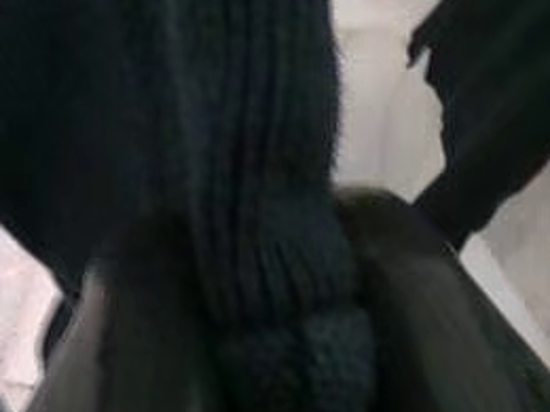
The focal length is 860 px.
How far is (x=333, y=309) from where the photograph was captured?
6.8 centimetres

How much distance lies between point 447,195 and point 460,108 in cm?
9.4

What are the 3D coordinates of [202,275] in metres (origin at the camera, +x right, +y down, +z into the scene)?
(-0.006, 0.006, 0.071)

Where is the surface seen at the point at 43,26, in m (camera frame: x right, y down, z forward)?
(-0.032, -0.025, 0.115)

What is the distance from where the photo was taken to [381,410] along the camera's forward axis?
65mm

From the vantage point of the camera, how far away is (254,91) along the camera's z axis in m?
0.07

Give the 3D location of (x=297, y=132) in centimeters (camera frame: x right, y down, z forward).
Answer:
(0.2, -0.6, 6.9)

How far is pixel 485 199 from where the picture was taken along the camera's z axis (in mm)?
834

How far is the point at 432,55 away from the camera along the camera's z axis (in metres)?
0.96

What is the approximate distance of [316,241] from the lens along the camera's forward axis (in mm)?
70

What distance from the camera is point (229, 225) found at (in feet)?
0.23

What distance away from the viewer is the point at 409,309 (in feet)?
0.23

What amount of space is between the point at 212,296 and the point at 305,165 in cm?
1.3

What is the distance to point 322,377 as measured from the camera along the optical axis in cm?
6.4
